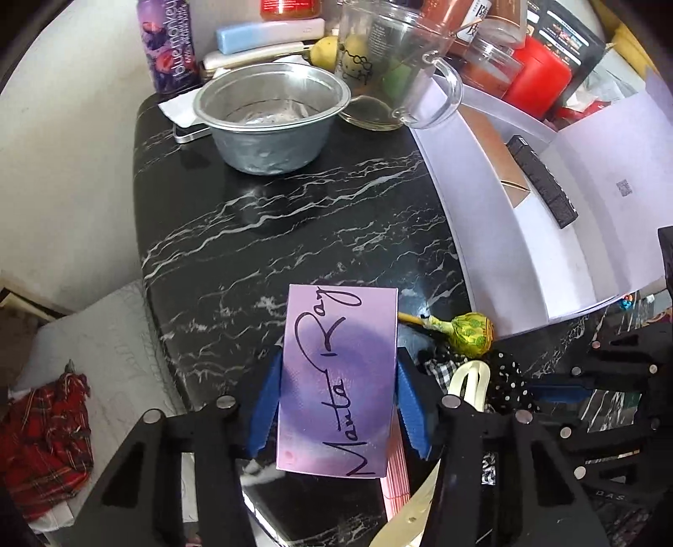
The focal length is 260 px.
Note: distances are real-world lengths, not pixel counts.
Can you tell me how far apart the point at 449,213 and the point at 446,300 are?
66 millimetres

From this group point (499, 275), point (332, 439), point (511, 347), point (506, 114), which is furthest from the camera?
point (506, 114)

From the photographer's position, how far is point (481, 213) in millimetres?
138

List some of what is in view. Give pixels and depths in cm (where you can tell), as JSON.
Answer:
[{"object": "purple can", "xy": [168, 46]}, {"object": "black marble table", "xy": [273, 227], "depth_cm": 15.1}, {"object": "metal bowl", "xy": [273, 118], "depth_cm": 17.3}, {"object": "red container", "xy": [539, 80]}, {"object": "glass mug", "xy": [387, 72]}]

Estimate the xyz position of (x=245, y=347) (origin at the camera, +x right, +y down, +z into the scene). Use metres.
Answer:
(-0.047, 0.033, 0.126)

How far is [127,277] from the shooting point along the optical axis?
456 mm

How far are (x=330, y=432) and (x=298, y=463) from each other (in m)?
0.022

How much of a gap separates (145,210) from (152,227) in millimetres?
20

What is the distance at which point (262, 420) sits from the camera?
7.7cm

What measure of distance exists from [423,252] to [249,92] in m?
0.177

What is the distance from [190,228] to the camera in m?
0.143

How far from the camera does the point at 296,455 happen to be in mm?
94

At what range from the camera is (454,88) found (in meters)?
0.117

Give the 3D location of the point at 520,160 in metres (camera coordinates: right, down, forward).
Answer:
(0.211, -0.141, 0.214)

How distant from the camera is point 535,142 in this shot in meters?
0.221

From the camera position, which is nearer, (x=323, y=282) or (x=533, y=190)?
(x=323, y=282)

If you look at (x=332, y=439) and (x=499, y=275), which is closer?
(x=332, y=439)

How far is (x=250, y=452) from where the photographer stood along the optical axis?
0.062 meters
